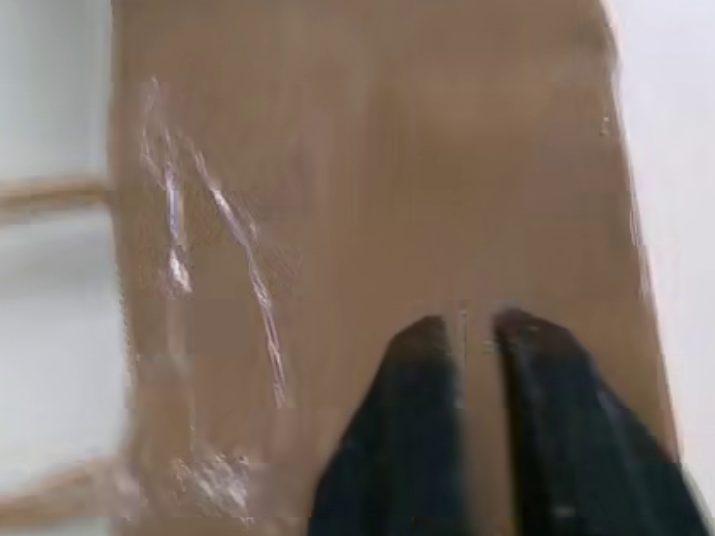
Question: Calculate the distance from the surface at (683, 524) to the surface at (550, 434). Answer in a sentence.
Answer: It's about 1.4 centimeters.

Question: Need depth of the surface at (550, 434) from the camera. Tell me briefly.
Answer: Maybe 6.5 centimeters.

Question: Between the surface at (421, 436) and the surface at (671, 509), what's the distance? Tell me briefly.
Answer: Around 2.4 centimeters, point to point.

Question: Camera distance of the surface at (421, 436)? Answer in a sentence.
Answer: The camera is 6.6 centimeters from the surface at (421, 436).

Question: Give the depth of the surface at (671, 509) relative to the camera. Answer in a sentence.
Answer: Its depth is about 6.0 centimeters.

